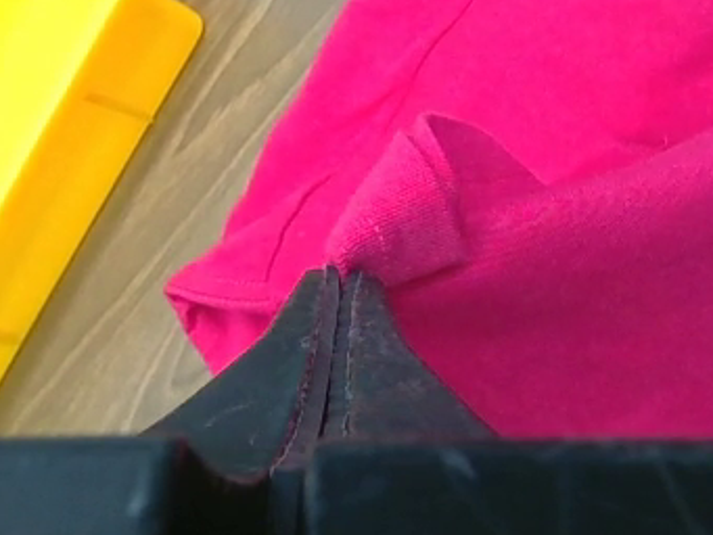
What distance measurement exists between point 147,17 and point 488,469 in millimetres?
328

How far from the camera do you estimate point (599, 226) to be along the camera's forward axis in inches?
7.11

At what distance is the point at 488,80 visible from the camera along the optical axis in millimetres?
279

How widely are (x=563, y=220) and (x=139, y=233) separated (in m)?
0.244

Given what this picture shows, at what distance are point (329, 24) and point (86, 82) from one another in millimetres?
100

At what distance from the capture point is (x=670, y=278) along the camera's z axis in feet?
0.653

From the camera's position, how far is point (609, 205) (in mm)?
182

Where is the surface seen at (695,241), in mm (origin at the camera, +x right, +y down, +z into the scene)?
(82, -6, 195)

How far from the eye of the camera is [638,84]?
251 millimetres

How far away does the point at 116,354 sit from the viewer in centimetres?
37.0

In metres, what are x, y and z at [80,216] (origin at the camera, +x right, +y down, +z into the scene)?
(-0.125, -0.024, 0.374)

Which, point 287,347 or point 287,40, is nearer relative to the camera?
point 287,347

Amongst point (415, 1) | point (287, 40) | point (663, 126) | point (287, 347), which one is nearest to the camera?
point (287, 347)

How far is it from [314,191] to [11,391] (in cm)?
20.5

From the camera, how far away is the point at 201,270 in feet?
1.035

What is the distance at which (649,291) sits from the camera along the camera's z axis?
0.653 ft

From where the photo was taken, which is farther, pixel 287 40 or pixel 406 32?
pixel 287 40

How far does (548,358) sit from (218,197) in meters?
0.190

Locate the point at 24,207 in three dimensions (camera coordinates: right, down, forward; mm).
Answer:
(-138, -25, 343)

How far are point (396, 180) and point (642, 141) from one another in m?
0.125

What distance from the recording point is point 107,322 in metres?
0.375

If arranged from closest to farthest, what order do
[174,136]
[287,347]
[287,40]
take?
1. [287,347]
2. [287,40]
3. [174,136]

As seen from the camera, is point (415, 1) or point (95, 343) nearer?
point (415, 1)
